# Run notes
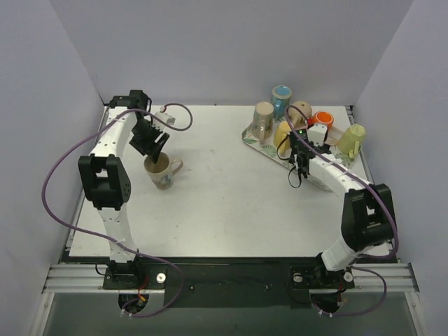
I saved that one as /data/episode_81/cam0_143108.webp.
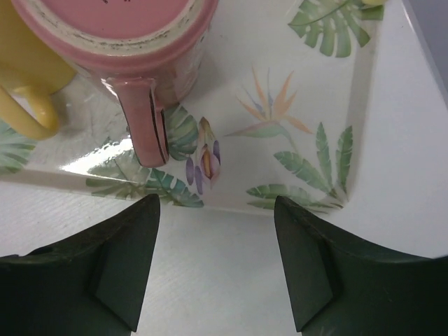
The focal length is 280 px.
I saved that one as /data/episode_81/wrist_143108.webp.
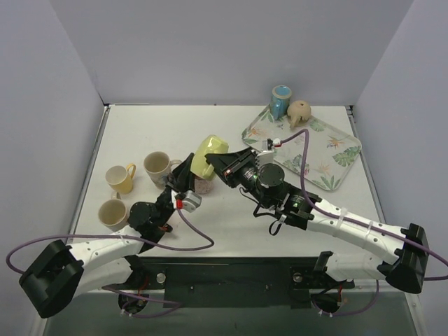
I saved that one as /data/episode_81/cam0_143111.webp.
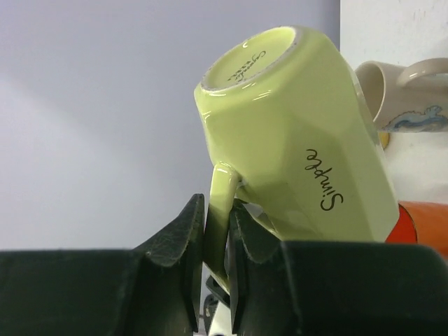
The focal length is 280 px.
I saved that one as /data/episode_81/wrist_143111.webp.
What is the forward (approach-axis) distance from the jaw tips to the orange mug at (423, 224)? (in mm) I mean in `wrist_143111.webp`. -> 81
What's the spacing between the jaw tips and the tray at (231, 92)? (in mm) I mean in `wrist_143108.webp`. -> 117
